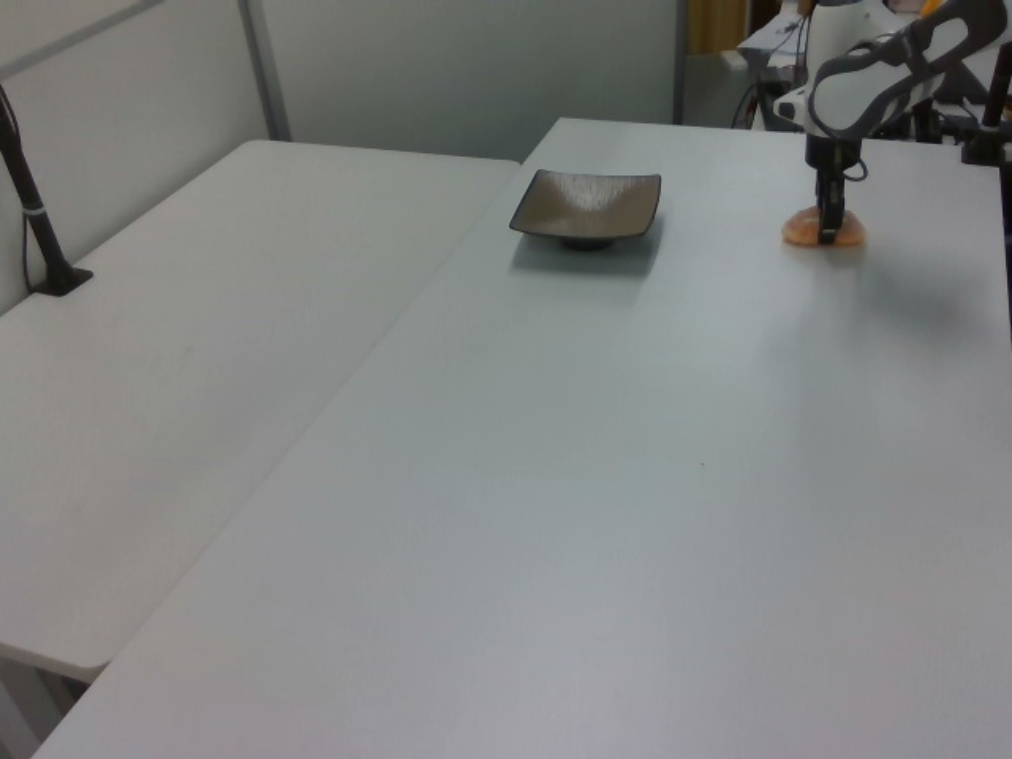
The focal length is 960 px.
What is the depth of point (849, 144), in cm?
132.6
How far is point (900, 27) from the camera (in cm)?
119.6
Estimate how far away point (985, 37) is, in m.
1.020
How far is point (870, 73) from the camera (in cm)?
112.4
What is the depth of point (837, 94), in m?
1.159
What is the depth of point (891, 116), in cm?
118.0
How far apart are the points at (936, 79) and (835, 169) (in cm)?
18.6
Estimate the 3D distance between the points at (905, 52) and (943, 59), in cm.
4.3
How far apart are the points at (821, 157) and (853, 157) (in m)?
0.043
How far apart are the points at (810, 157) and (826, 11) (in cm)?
20.8
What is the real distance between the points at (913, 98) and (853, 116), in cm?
9.3
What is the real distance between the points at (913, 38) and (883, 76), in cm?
5.4
